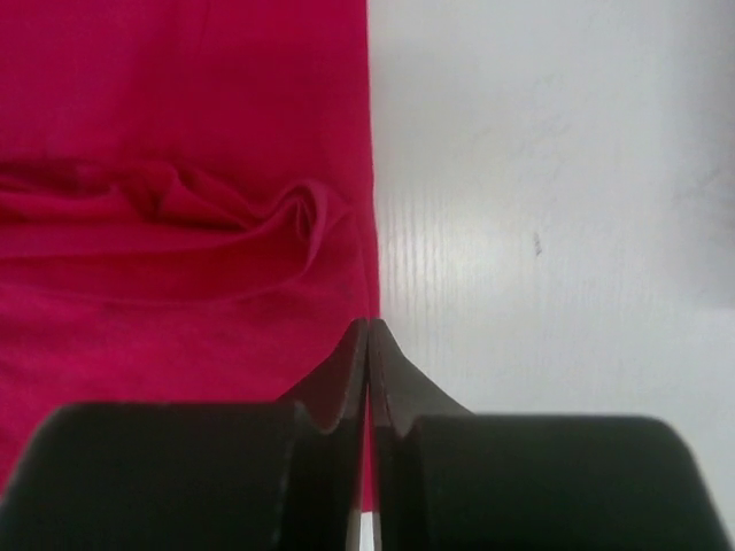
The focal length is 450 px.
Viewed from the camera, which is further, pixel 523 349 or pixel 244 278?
pixel 523 349

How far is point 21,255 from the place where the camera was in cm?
20.4

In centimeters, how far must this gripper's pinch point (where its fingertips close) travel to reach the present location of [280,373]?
11.1

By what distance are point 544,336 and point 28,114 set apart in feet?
0.973

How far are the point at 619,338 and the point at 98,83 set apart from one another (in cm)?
31.8

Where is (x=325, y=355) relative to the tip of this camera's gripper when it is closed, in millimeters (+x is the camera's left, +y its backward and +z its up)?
(22, -94, -22)

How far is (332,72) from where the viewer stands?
22.3cm

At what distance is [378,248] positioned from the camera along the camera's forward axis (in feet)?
0.819

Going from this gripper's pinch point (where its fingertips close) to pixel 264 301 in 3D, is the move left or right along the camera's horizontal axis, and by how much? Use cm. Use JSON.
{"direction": "left", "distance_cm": 5.3}

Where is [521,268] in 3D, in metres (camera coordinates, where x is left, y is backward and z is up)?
(-0.089, -0.260, 0.008)

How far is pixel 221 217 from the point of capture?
217 millimetres

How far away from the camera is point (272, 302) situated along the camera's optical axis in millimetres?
236

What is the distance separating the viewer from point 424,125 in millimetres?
242

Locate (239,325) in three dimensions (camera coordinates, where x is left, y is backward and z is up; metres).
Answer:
(0.069, -0.238, -0.023)

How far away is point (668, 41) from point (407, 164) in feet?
0.529

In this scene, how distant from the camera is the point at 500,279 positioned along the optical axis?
26.0 cm

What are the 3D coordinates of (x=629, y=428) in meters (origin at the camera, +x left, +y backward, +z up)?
(-0.019, -0.033, -0.011)

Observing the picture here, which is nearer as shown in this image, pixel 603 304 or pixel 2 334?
pixel 2 334

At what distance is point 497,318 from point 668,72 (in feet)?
0.549

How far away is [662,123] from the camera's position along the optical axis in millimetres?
253

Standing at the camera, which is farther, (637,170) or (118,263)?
(637,170)

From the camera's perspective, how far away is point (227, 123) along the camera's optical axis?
0.733 feet

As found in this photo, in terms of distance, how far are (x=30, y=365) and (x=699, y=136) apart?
392 millimetres

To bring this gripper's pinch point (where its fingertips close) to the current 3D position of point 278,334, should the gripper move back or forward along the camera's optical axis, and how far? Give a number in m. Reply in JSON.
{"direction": "forward", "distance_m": 0.091}

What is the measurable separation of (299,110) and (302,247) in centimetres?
6.9
